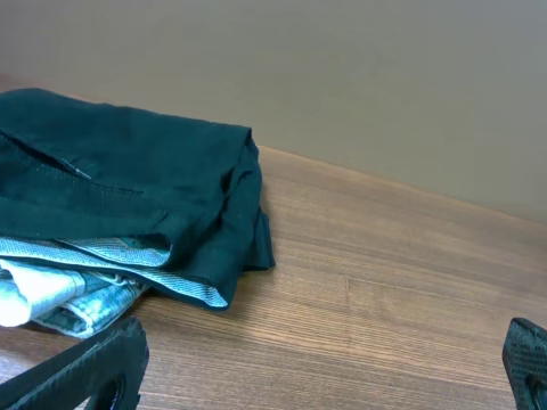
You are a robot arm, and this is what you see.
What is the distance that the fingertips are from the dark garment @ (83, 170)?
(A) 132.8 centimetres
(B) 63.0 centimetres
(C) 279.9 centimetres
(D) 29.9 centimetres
(D) 29.9 centimetres
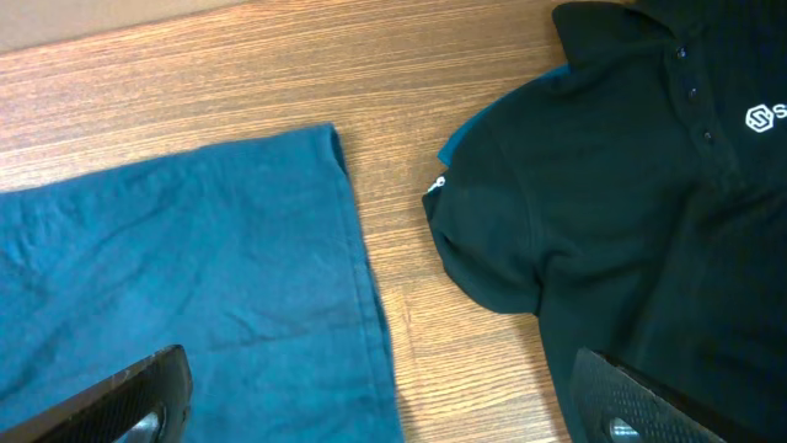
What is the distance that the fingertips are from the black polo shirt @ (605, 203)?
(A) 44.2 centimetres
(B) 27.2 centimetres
(B) 27.2 centimetres
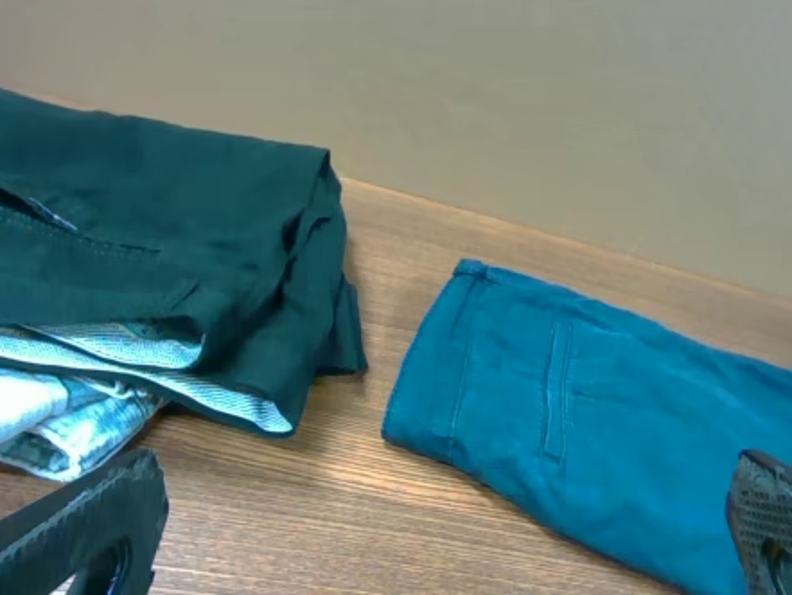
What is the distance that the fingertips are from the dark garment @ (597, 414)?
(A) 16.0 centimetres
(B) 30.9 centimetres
(B) 30.9 centimetres
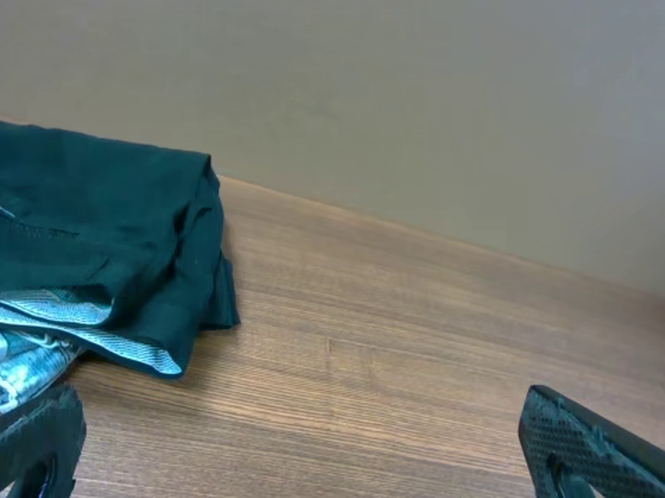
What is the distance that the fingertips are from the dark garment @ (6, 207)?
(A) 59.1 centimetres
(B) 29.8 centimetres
(B) 29.8 centimetres
